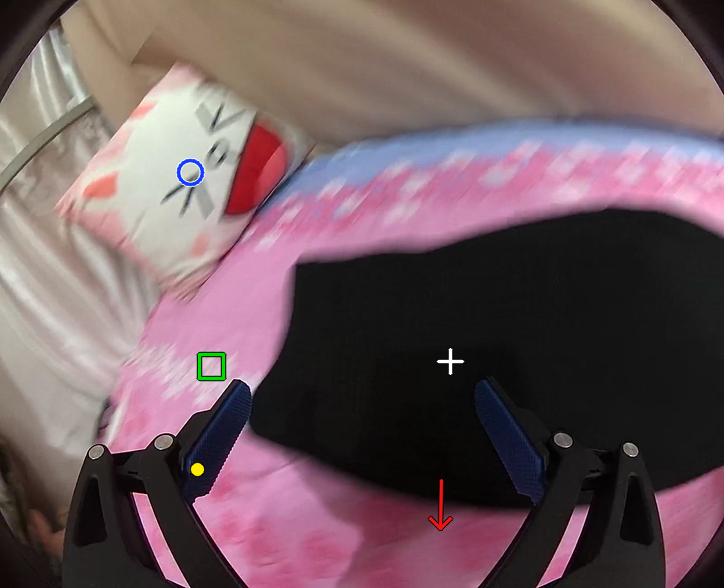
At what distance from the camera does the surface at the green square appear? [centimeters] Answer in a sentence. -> Looking through the camera, the surface at the green square is about 26.1 centimeters away.
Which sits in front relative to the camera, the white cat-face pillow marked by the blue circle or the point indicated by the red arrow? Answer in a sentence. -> Of the point indicated by the red arrow and the white cat-face pillow marked by the blue circle, the one nearer the lens is the point indicated by the red arrow.
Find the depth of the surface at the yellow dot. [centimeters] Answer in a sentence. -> In this image, the depth of the surface at the yellow dot is roughly 6.1 centimeters.
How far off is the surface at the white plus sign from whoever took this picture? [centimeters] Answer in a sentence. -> The surface at the white plus sign has a depth from the camera of 15.5 centimeters.
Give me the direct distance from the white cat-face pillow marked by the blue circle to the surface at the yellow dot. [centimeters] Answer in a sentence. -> The actual distance between the white cat-face pillow marked by the blue circle and the surface at the yellow dot is close to 40.2 centimeters.
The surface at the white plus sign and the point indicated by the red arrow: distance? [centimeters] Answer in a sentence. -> Taking depth into account, the surface at the white plus sign and the point indicated by the red arrow are 9.9 centimeters apart.
